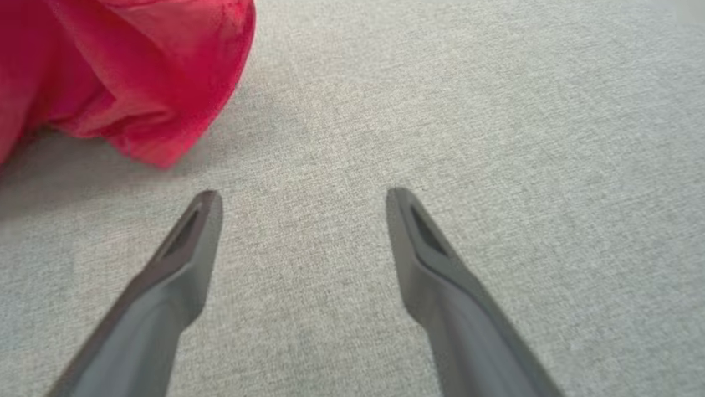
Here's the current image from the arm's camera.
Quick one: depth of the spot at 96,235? Somewhere near 0.171 m.
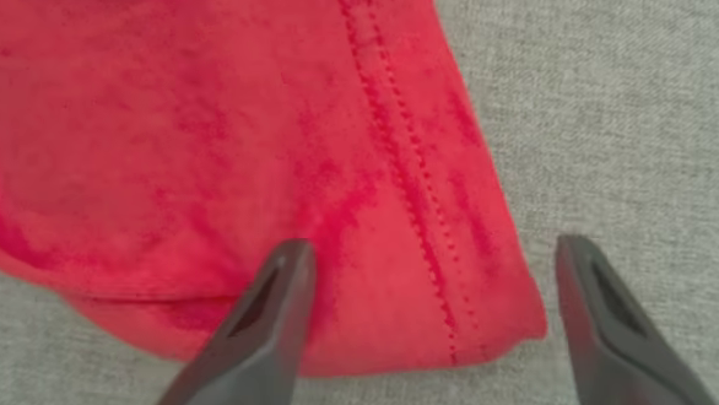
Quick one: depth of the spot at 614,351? Somewhere near 0.078 m.
